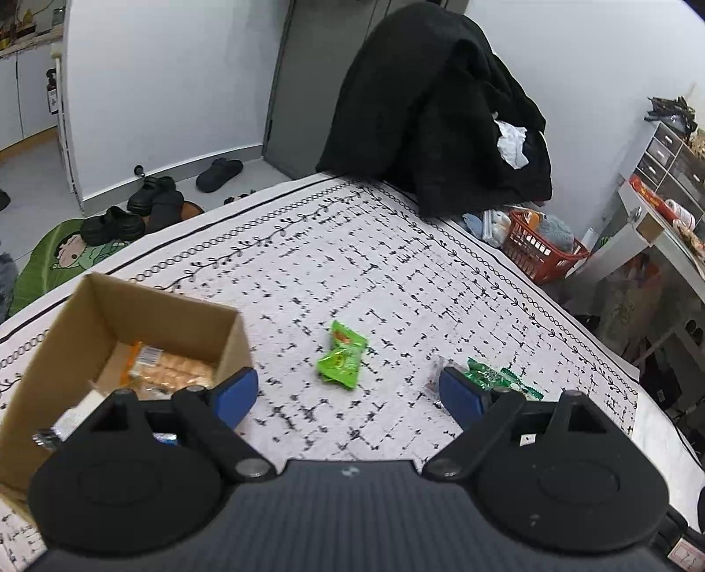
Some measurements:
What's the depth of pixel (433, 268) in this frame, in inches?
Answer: 17.0
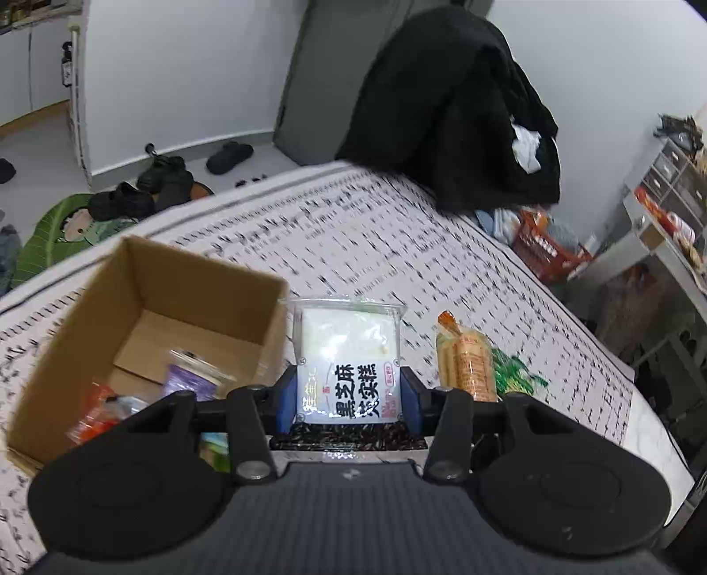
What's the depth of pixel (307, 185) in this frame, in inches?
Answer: 18.6
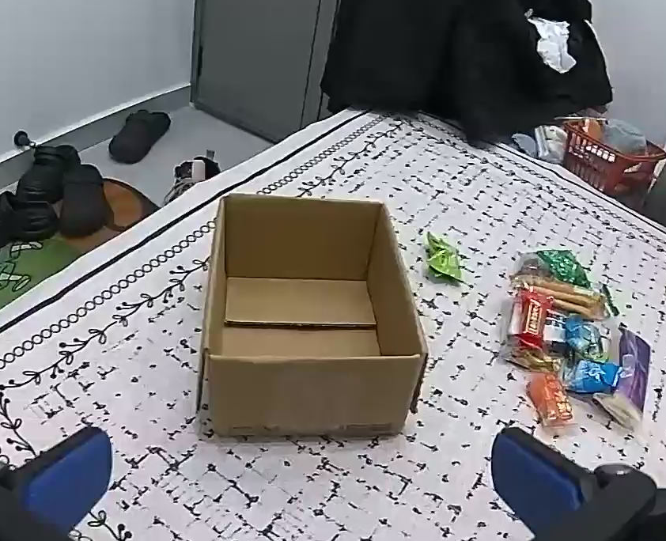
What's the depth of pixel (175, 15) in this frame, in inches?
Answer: 62.9
